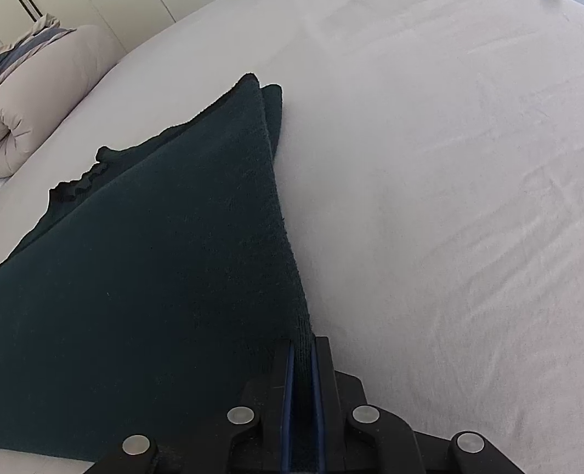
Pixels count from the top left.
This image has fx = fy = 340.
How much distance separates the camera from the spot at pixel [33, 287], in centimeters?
Looks like 24.7 cm.
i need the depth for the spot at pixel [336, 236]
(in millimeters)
Depth: 155 mm.
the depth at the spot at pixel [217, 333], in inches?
Its depth is about 5.8 in.
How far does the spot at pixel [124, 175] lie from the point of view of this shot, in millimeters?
Looks like 281 mm.
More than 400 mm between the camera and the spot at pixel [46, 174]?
yes
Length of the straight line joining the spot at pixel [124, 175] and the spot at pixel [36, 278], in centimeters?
Around 13.0 cm.
